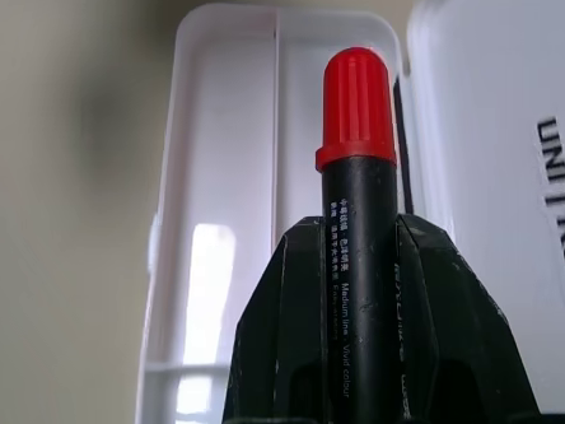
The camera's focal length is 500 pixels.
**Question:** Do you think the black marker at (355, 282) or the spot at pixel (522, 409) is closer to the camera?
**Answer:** The spot at pixel (522, 409)

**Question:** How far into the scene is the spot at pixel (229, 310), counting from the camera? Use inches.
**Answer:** 6.4 inches

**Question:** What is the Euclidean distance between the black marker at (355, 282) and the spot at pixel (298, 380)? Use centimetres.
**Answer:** 2.9 centimetres

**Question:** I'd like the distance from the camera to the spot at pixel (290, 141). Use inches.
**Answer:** 7.3 inches

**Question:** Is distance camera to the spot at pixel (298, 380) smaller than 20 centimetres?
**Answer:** Yes

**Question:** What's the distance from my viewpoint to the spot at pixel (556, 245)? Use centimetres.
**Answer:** 12.4 centimetres

